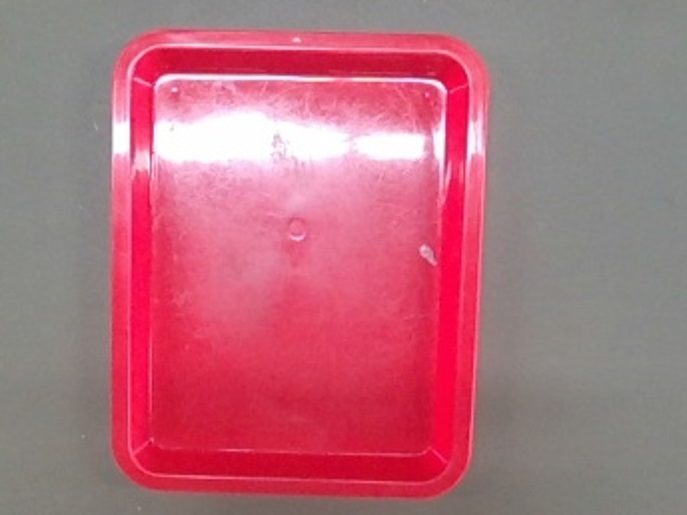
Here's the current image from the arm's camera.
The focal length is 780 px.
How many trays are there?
One
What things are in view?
An empty red plastic tray on a plain grey surface.
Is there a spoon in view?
No
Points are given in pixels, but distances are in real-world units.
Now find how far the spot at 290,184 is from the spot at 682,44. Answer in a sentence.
The direct distance between the spot at 682,44 and the spot at 290,184 works out to 0.304 metres.
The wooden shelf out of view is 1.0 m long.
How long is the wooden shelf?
1.0 m
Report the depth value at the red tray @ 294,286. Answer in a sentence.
The picture puts the red tray @ 294,286 at a depth of 0.581 metres.
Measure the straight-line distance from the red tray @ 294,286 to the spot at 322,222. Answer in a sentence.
The red tray @ 294,286 and the spot at 322,222 sit about 0.052 metres from each other.
